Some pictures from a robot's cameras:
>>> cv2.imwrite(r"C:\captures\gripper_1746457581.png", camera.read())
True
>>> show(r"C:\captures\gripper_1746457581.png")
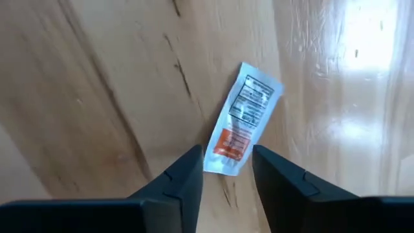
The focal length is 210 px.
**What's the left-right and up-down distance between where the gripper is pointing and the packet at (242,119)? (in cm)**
0.8 to the right, then 1.1 up

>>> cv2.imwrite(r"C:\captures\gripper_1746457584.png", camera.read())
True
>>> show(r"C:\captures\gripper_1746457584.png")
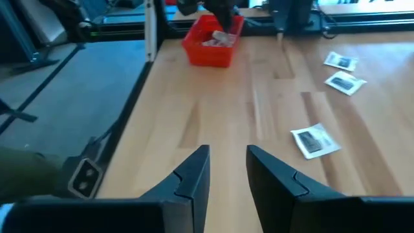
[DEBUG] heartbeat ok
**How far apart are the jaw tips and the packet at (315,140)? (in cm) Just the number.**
26.6

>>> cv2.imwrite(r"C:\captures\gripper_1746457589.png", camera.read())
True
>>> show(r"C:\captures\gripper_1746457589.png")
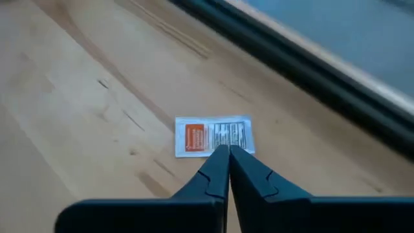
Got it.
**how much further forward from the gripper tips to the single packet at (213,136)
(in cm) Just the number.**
5.4

